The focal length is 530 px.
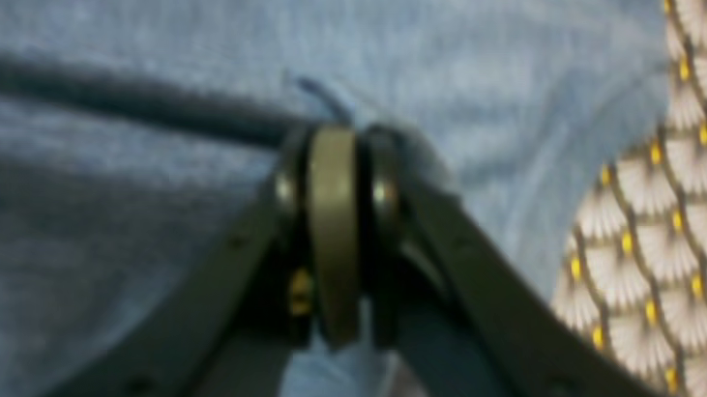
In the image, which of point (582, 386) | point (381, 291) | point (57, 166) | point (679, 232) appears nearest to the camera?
point (582, 386)

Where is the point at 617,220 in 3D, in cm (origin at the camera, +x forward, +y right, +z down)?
(21.3, 10.7, 0.9)

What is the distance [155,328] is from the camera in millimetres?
67

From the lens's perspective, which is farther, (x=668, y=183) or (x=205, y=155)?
(x=668, y=183)

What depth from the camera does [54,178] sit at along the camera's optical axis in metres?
0.146

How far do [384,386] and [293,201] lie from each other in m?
0.091

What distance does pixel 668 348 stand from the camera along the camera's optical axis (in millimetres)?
215

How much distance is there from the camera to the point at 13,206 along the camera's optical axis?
0.148 meters

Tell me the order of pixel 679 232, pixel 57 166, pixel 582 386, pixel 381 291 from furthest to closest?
1. pixel 679 232
2. pixel 57 166
3. pixel 381 291
4. pixel 582 386

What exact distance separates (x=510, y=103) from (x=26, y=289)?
0.169 metres

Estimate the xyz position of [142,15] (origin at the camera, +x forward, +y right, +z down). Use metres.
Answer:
(0.164, -0.065, -0.056)

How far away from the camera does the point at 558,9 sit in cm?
20.5

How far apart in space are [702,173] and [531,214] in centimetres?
8.6

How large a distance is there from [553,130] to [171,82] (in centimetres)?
13.6

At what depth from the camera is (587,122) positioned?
202mm

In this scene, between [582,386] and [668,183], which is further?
[668,183]

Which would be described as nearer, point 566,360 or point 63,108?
point 566,360

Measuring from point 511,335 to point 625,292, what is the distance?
0.174 m

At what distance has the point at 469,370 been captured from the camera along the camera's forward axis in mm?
70

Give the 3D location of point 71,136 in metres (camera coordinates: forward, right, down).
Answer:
(0.148, -0.079, -0.017)

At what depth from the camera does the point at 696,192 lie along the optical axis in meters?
0.222

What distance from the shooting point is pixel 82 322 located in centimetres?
15.3
